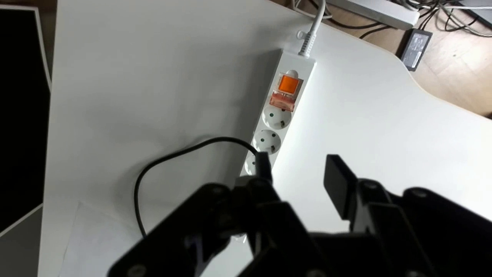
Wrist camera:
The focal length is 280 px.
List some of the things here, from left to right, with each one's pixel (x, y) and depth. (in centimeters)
black monitor: [25, 89], 104.4 cm
white paper sheet: [97, 240], 61.1 cm
white power strip: [292, 73], 37.2 cm
black power adapter: [414, 42], 102.1 cm

